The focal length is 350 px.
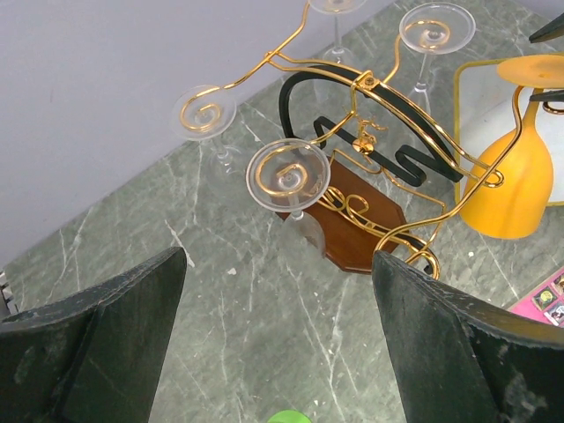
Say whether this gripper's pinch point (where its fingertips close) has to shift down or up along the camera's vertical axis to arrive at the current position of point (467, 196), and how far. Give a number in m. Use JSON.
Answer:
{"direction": "up", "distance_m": 0.032}

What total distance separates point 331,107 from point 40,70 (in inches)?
18.02

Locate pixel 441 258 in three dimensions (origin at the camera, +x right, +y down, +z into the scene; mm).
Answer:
(241, 67, 514)

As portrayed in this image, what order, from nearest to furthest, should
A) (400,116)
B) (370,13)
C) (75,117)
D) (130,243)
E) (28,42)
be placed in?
(400,116)
(28,42)
(75,117)
(130,243)
(370,13)

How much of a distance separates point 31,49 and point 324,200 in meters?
0.429

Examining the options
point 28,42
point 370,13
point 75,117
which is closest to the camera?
point 28,42

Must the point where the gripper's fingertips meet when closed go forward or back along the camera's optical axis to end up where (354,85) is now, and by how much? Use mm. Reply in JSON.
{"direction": "forward", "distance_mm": 151}

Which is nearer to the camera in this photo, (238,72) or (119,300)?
(119,300)

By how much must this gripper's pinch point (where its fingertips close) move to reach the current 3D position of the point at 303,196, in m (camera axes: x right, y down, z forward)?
(0.017, -0.033, 0.131)

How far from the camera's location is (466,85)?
48.0cm

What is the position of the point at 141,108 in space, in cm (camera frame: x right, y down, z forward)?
(-22.6, -16.9, 55.4)

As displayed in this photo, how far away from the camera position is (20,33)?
38.8cm

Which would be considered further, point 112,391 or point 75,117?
point 75,117

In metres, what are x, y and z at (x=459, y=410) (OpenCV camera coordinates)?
(0.040, 0.044, 0.076)

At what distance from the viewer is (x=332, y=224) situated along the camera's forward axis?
0.542 meters

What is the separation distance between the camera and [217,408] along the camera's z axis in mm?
471

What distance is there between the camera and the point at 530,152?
32.6cm

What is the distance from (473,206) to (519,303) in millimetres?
190

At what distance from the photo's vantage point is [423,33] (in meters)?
0.343

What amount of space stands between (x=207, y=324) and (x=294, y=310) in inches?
5.26

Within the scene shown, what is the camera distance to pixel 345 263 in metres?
0.517

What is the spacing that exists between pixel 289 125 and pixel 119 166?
0.329 meters

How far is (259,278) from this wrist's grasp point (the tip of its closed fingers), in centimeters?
39.9

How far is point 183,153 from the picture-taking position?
2.142 feet

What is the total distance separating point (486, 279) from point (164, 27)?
0.584 metres

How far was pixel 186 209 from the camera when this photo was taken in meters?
0.604
